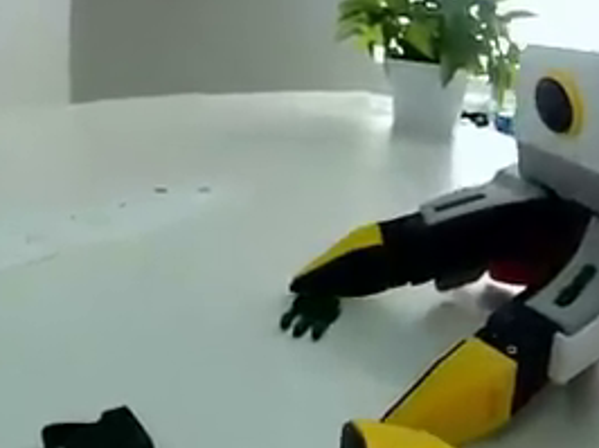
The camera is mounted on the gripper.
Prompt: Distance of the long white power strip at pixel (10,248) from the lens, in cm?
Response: 23.1 centimetres

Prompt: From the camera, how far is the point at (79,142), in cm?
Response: 50.1 centimetres

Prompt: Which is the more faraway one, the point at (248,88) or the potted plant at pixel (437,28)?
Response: the point at (248,88)

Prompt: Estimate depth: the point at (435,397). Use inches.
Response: 5.5 inches

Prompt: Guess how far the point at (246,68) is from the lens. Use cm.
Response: 262.3 centimetres

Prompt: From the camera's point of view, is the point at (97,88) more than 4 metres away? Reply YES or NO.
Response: NO

